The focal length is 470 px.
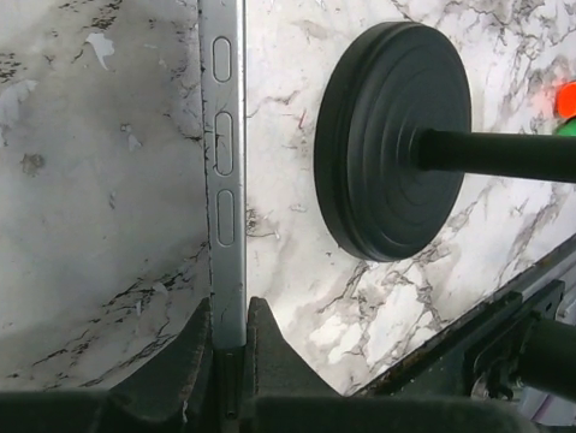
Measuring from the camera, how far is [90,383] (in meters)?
0.143

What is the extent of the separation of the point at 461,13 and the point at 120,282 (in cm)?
23.0

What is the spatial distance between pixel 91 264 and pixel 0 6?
0.232 ft

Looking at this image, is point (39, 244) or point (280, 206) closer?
point (39, 244)

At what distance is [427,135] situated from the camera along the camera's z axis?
22.2 cm

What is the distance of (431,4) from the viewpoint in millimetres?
244

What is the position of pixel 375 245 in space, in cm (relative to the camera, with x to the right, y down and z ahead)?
(4.0, 1.4, 21.8)

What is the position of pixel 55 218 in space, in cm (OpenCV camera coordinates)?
(-6.5, 0.0, 12.8)

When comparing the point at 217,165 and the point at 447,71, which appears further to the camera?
the point at 447,71

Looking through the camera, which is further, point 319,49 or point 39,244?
point 319,49

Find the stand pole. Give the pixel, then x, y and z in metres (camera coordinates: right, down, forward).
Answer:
[530, 155], at (0.094, -0.023, 0.191)

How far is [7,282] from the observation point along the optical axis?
0.398 feet

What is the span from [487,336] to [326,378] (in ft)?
0.659

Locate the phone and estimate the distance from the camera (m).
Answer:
(224, 136), 0.088 m

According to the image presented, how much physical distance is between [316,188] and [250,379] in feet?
0.426

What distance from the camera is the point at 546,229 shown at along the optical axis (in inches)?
17.28

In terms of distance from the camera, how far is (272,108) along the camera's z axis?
0.180 meters

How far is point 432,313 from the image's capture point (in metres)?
0.306

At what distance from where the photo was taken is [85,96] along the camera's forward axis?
130 mm
